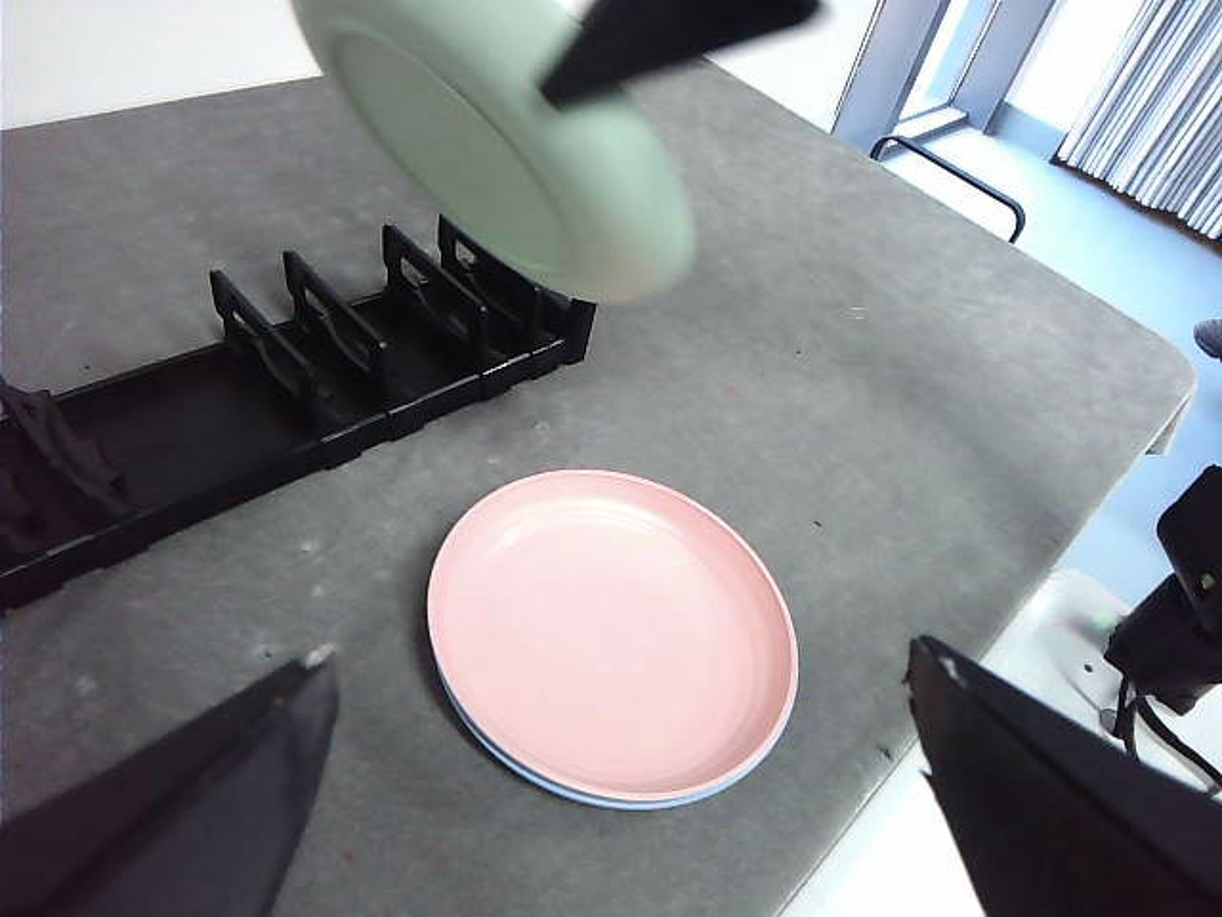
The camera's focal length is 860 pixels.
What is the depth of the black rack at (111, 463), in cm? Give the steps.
Actual size ≈ 13.0 cm
Opposite edges: (216, 272), (305, 475)
Size in the image = √((305 − 216)² + (475 − 272)²) = 222 px
Distance = focal length × actual size / size in the image = 860 × 13.0 / 222 = 50.4 cm
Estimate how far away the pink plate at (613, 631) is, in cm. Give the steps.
Actual size ≈ 19.9 cm
Opposite edges: (441, 550), (784, 722)
Size in the image = √((784 − 441)² + (722 − 550)²) = 384 px
Distance = focal length × actual size / size in the image = 860 × 19.9 / 384 = 44.6 cm
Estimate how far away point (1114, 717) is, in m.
0.528
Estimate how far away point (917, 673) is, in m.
0.120
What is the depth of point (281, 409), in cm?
54.2
